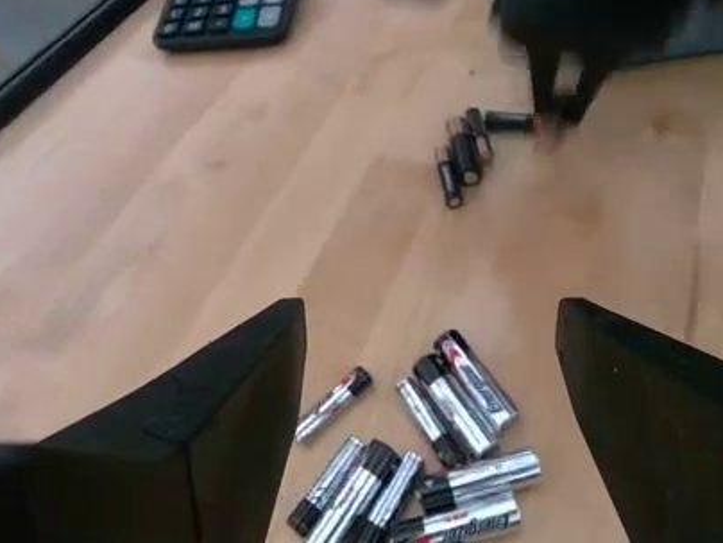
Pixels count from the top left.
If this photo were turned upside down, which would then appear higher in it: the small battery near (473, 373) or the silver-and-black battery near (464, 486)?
the silver-and-black battery
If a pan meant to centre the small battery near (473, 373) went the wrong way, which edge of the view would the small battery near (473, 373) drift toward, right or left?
right
